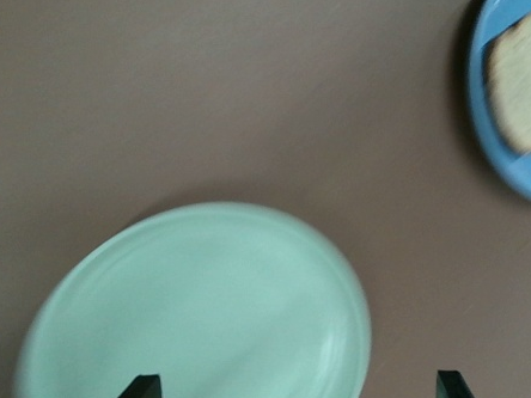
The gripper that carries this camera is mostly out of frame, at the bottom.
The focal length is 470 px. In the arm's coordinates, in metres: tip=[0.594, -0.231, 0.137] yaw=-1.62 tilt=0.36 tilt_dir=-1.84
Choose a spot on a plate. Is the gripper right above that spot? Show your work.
Plate: at (227, 299)
Spot straight below the gripper: (238, 273)
Gap right in the image ≈ -0.007 m
Gap up in the image ≈ -0.017 m
Image right, in the arm's axes = (cos(yaw), sin(yaw)) = (cos(-1.62), sin(-1.62)) = (-0.049, -0.999)
Image up, in the arm's axes = (-sin(yaw), cos(yaw)) = (0.999, -0.049)
Move = gap right × image right + gap up × image up = -0.007 × (-0.049, -0.999) + (-0.017) × (0.999, -0.049) = (-0.017, 0.008) m
Target = tip + move = (0.594, -0.231) + (-0.017, 0.008) = (0.577, -0.223) m
Length of the move = √((-0.017)² + 0.008²) = 0.019 m
Lined up (within 0.02 m)? 0.019 < 0.02, so yes
